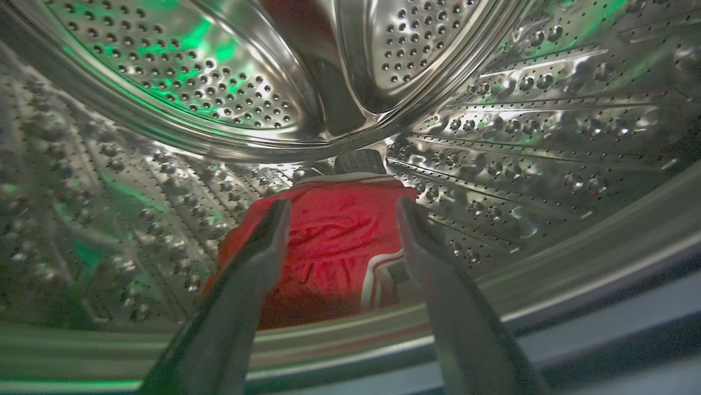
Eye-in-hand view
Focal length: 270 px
Is pixel (254,47) less than 20 centimeters from the camera?
Answer: Nope.
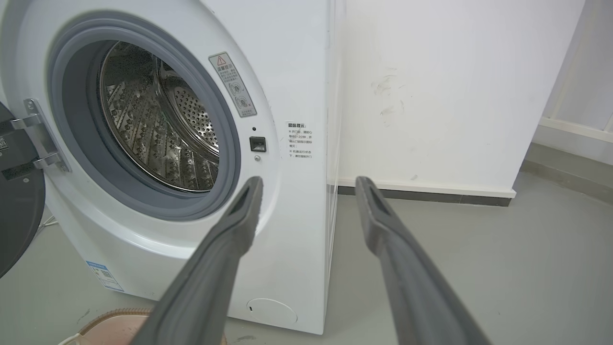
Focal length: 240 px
Is pixel (139,145) less than 38 centimeters from the camera?
Answer: Nope.
